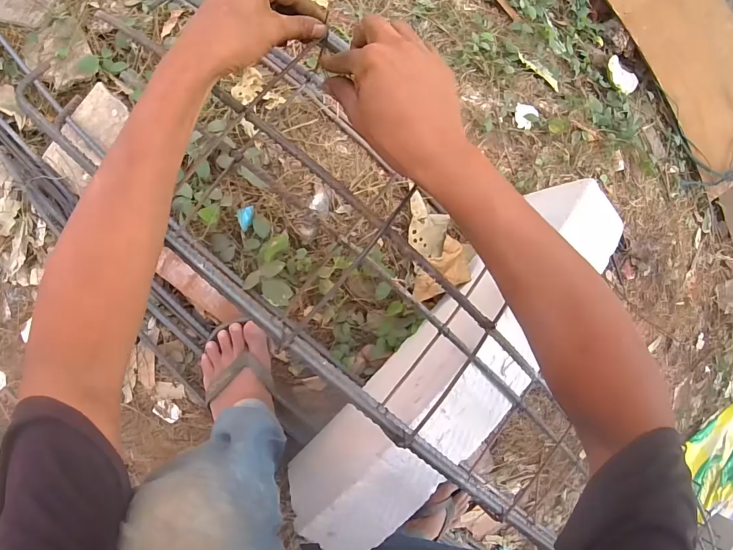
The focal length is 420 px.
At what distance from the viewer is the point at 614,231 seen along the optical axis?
0.521 m

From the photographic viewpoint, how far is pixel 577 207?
1.627ft

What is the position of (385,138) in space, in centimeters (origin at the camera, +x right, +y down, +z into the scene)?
(1.6, -9.3, 27.6)

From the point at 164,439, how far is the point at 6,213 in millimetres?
495

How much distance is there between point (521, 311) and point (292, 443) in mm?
478

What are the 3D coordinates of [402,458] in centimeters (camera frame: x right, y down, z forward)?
(4.9, 20.9, 44.6)

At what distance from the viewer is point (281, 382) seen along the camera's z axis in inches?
24.85

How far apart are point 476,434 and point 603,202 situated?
1.162 ft

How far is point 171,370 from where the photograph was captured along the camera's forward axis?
58.0 centimetres

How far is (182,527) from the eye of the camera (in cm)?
17.4

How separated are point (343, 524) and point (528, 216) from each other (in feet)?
1.292

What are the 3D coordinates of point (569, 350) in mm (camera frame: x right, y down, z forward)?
(138, 48, 251)

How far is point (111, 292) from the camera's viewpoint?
22.9 centimetres

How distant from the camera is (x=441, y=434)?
0.456m

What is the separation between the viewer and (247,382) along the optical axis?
1.789 ft

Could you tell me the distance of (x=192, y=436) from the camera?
1.941 feet
